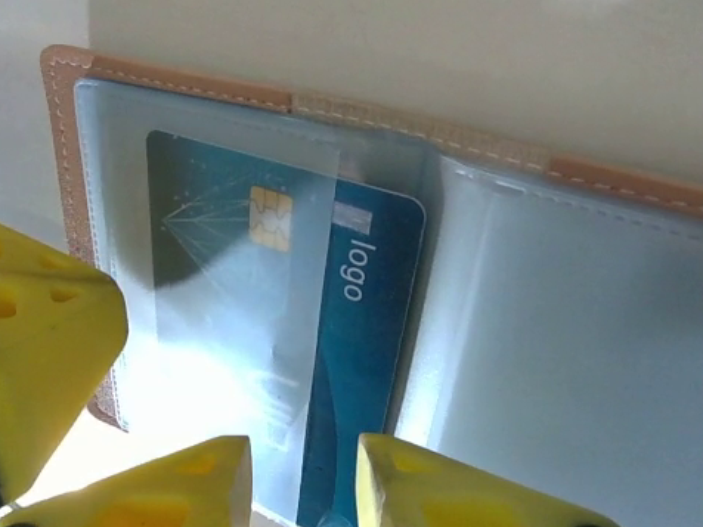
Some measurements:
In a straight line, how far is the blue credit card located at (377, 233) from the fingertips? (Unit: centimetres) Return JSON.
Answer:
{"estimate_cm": 3.9}
